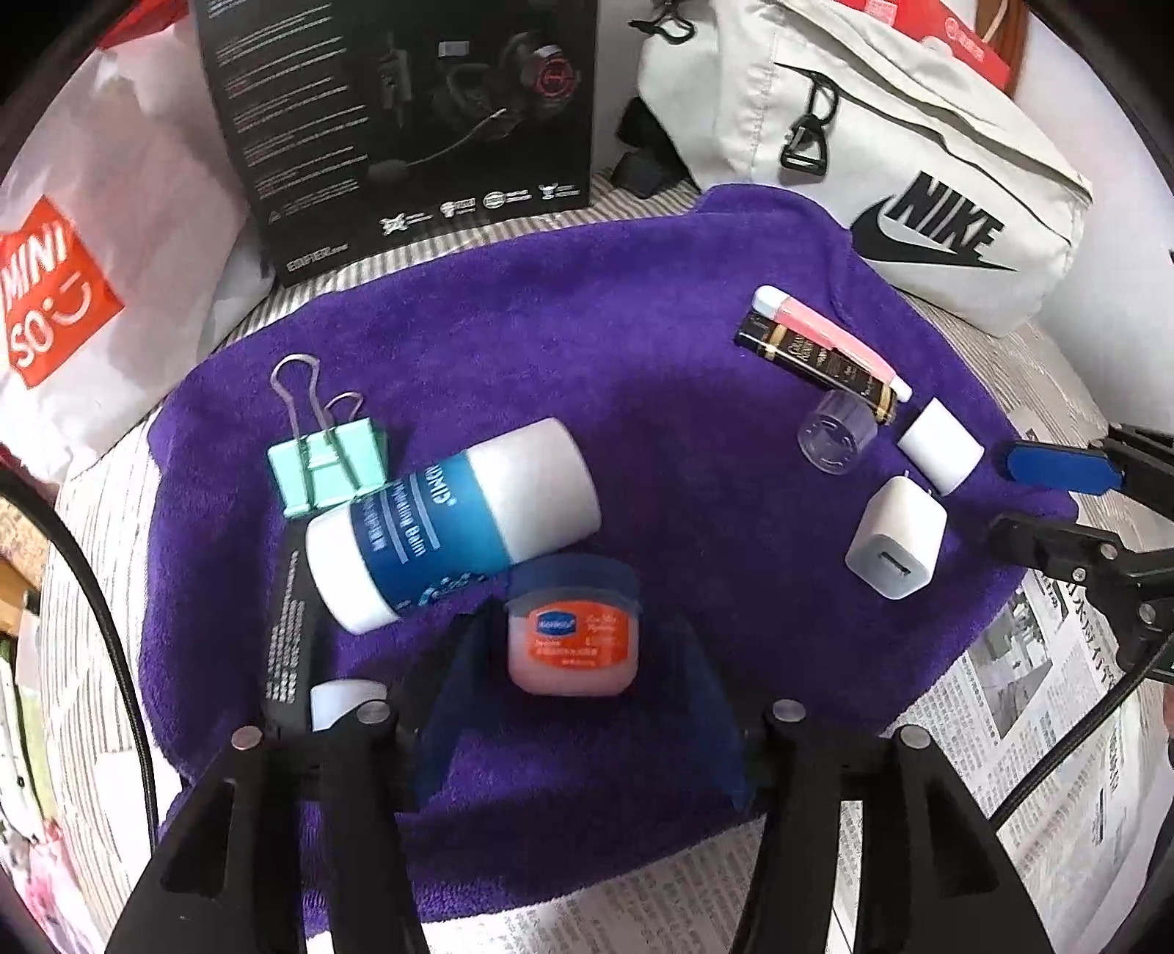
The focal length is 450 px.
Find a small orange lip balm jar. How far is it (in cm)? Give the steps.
Pixel: (572, 604)
Endpoints: (574, 553), (574, 696)
Apparent size = 696 − 553 = 143 px
True size ≈ 3.6 cm
Depth = focal length × true size ÷ apparent size = 450 × 3.6 ÷ 143 = 11.3 cm
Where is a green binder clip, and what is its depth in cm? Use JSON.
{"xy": [323, 468], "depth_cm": 13.6}
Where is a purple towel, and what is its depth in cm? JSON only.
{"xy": [605, 329], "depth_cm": 18.3}
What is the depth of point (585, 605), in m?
0.109
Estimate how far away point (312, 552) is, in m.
0.100
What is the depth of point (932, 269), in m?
0.197
